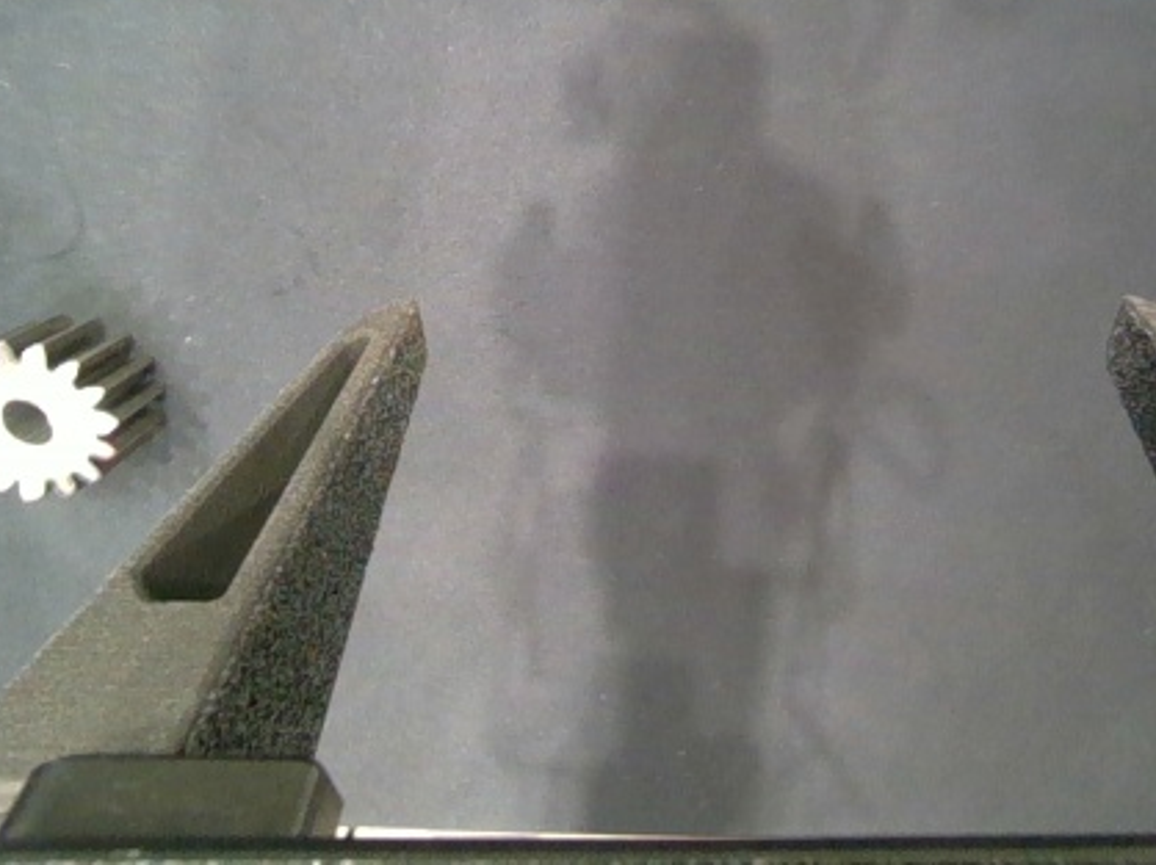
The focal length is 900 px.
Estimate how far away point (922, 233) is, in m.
0.29
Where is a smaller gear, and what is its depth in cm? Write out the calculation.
Location: (48, 410)
Opposite edges: (14, 333), (83, 481)
Span in the image = sqrt((83 - 14)^2 + (481 - 333)^2) = 163 px
Real span ≈ 4.9 cm
Depth = focal length * real span / span in the image = 900 * 4.9 / 163 = 27.1 cm
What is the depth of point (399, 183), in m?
0.28
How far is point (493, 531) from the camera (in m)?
0.32
